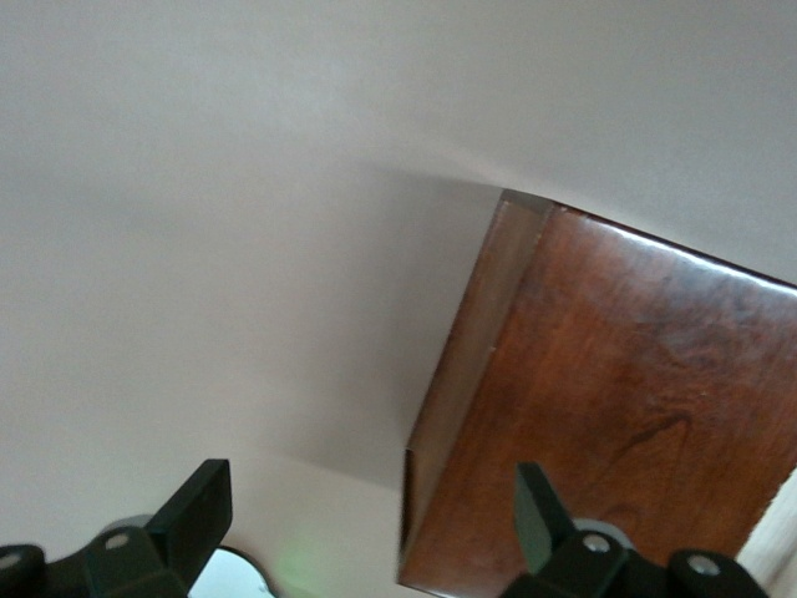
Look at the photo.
Query: teleop check: sideways distance from claw to the box at pixel (598, 399)?
Result: right: 6.2 in
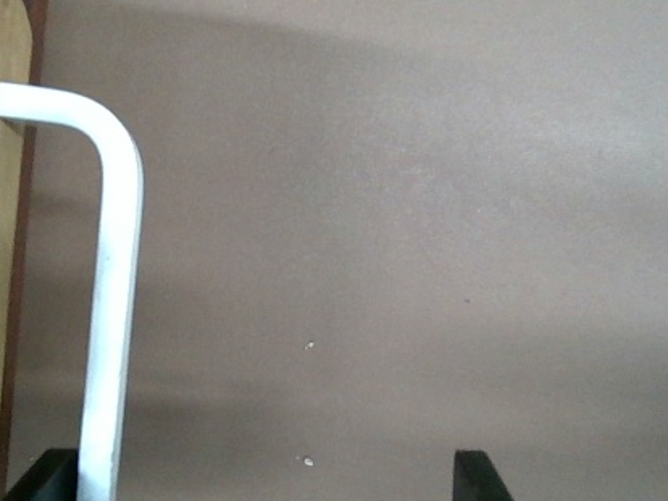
Query: teleop check: sideways distance from claw to the handle at pixel (107, 336)?
Result: left: 1.3 in
